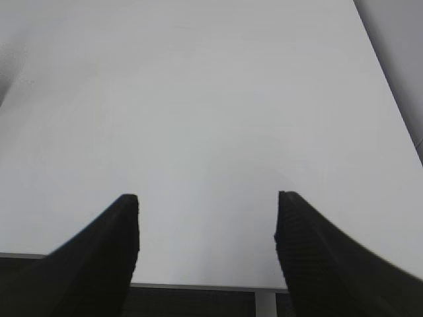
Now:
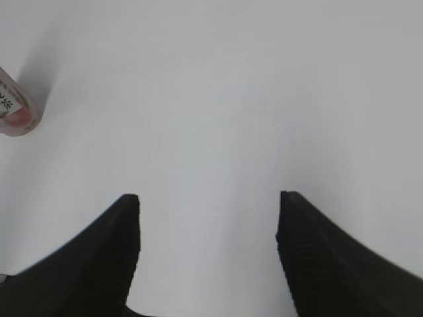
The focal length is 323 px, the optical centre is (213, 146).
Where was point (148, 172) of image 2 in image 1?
[103, 153]
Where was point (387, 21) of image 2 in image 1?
[319, 35]
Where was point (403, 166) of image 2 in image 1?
[337, 145]
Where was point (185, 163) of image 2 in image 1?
[141, 145]
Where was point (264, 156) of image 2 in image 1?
[216, 138]
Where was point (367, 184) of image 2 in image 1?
[307, 160]
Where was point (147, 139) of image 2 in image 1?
[104, 125]
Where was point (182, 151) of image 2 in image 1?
[138, 135]
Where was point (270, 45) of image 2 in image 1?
[221, 51]
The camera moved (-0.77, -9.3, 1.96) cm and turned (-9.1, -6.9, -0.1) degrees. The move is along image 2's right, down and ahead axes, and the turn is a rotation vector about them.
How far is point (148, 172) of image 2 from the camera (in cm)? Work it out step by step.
Same point in image 1: (103, 153)
Lens distortion: small
With the camera's turn undone = (103, 153) rotated by (9.1, 6.9, 0.1) degrees = (144, 102)
Parallax in y = 102 - 172 = -70 px
Pixels from centre = 102 - 146 = -44 px
Depth = (focal length * move down - pixels from centre * move ahead) / parallax = (323 * (-9.3) - (-44) * 1.96) / (-70) = (-3003.9 - (-86.24)) / (-70) = -2917.66 / (-70) = 41.7 cm
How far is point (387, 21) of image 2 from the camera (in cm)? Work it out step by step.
Same point in image 1: (319, 35)
Lens distortion: small
With the camera's turn undone = (319, 35) rotated by (9.1, 6.9, 0.1) degrees = (374, -34)
Parallax in y = -34 - 21 = -55 px
Pixels from centre = -34 - 146 = -180 px
Depth = (focal length * move down - pixels from centre * move ahead) / parallax = (323 * (-9.3) - (-180) * 1.96) / (-55) = (-3003.9 - (-352.8)) / (-55) = -2651.1 / (-55) = 48.2 cm
